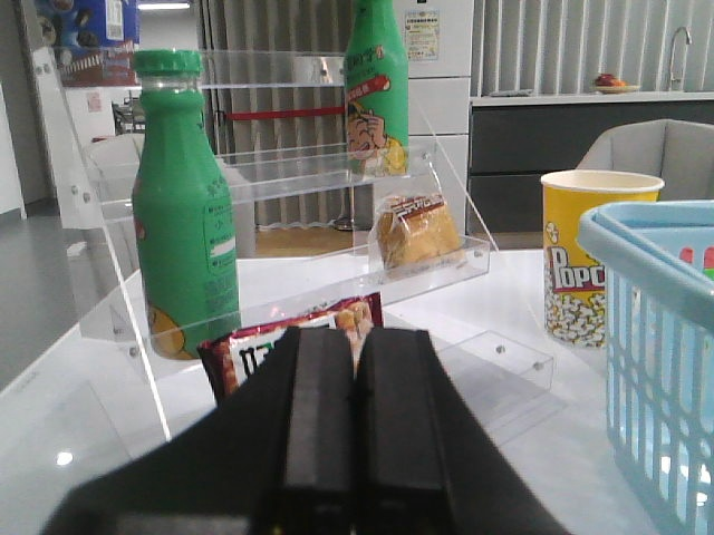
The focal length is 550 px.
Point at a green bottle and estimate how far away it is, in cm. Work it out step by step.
Position in the image: (182, 195)
Edges: (133, 208), (230, 197)
Apparent size = √((230 - 133)² + (208 - 197)²) = 98 px
Physical size ≈ 6.3 cm
Distance = focal length × physical size / apparent size = 550 × 6.3 / 98 = 35.4 cm
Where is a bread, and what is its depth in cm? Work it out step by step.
Position in the image: (415, 225)
Edges: (377, 236), (451, 218)
Apparent size = √((451 - 377)² + (236 - 218)²) = 76 px
Physical size ≈ 7.4 cm
Distance = focal length × physical size / apparent size = 550 × 7.4 / 76 = 53.6 cm
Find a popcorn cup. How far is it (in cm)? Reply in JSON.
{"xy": [573, 192], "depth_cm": 55.3}
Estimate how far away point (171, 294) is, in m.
0.371
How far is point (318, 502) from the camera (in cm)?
7.0
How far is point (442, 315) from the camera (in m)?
0.698
